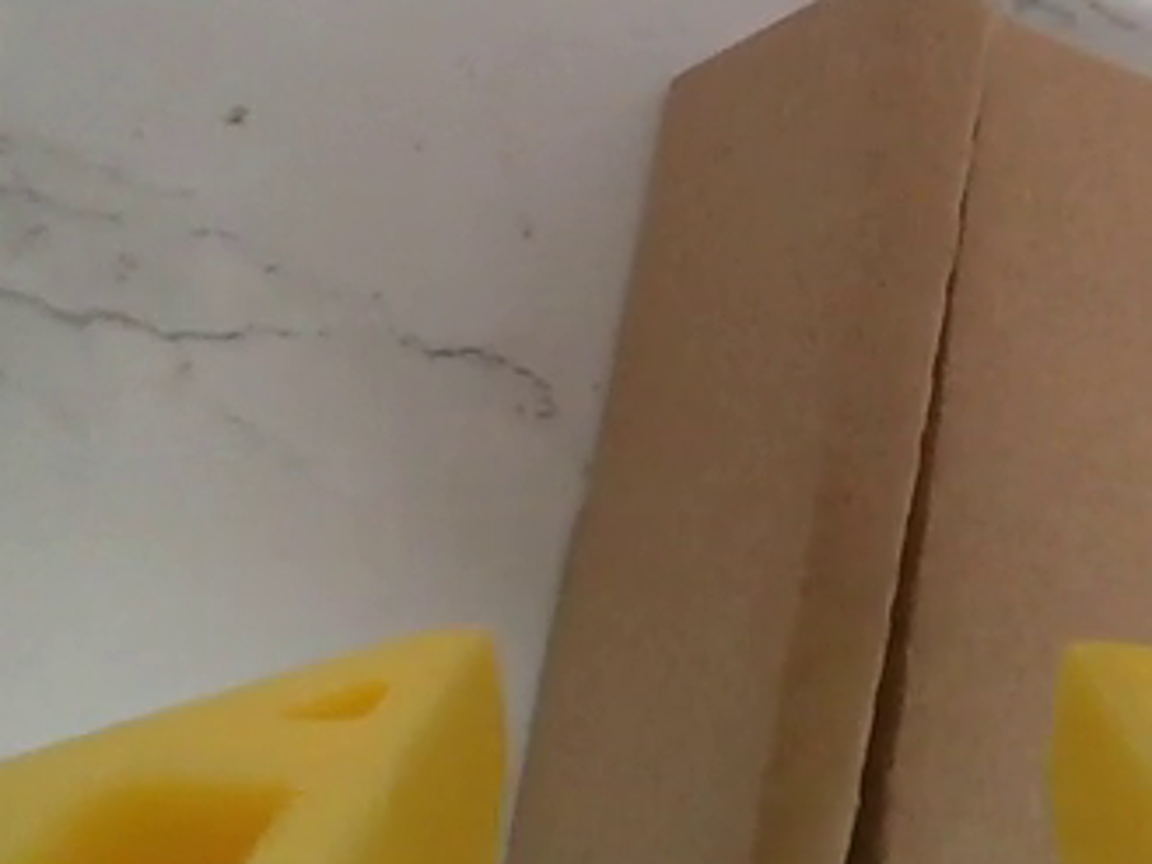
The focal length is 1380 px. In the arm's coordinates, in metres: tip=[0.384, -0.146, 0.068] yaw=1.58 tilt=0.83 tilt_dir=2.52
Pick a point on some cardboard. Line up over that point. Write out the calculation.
Cardboard: at (1020, 358)
Going straight down, the gripper lands at: (493, 616)
Gap right in the picture: about 0.028 m
Gap up in the picture: about 0.026 m
Picture right, in the arm's axes = (cos(yaw), sin(yaw)) = (cos(1.58), sin(1.58)) = (-0.009, 1.000)
Picture up, in the arm's axes = (-sin(yaw), cos(yaw)) = (-1.000, -0.009)
Move = gap right * picture right + gap up * picture up = 0.028 * (-0.009, 1.000) + 0.026 * (-1.000, -0.009) = (-0.026, 0.028) m
Target = tip + move = (0.384, -0.146) + (-0.026, 0.028) = (0.358, -0.118) m
Length of the move = sqrt((-0.026)^2 + 0.028^2) = 0.038 m
Lined up already (within 0.02 m)? 0.038 >= 0.02, so no
